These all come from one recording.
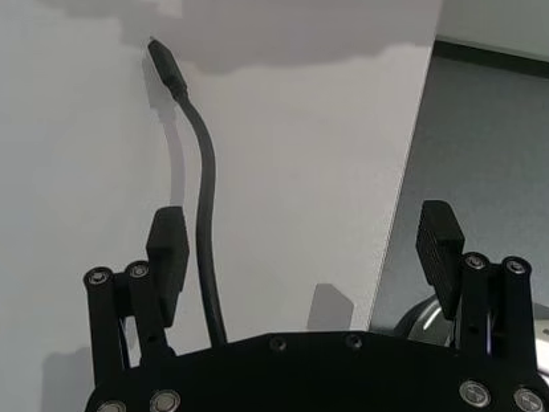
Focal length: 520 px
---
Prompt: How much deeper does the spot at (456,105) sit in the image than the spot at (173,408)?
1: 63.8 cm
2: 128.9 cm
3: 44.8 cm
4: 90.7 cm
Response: 4

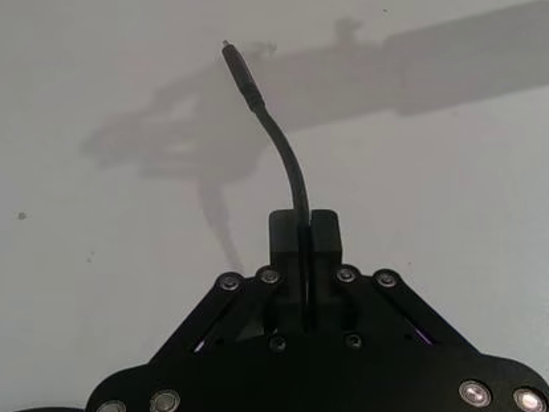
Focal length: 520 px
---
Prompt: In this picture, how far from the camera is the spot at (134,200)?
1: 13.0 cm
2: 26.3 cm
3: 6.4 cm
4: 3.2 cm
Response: 2

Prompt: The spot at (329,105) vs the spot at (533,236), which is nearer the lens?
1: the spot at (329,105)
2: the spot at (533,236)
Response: 2

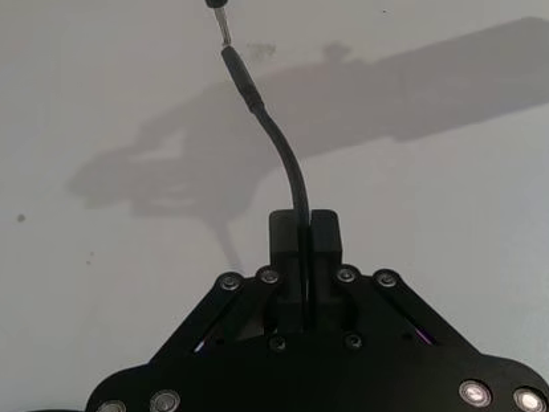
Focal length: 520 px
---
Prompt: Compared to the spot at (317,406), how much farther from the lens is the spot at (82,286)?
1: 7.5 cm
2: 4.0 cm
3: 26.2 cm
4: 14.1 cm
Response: 4

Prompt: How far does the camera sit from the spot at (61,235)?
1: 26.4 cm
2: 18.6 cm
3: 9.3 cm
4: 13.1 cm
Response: 1

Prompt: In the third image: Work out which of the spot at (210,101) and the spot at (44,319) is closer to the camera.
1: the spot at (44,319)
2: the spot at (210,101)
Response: 1

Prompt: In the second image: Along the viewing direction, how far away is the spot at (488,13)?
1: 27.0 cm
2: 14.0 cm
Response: 1

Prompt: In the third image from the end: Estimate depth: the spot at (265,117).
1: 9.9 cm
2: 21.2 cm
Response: 2

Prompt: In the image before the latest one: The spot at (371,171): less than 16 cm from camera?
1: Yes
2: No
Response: 2

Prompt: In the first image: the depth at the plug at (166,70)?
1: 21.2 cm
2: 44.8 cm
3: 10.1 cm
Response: 1

